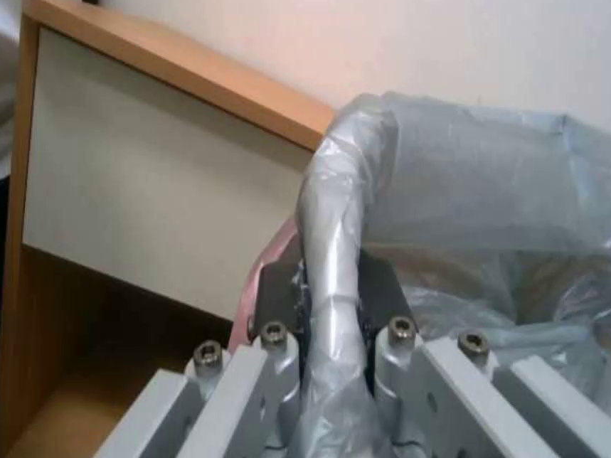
The picture puts the spot at pixel (510, 18) at a depth of 61.0 cm.
From the lens, the spot at pixel (231, 137) is about 30.4 cm away.
In the real scene, the spot at pixel (254, 17) and the spot at pixel (210, 360) are separated by 56.4 cm, point to point.
The camera is separated from the spot at pixel (210, 360) by 9.5 cm.
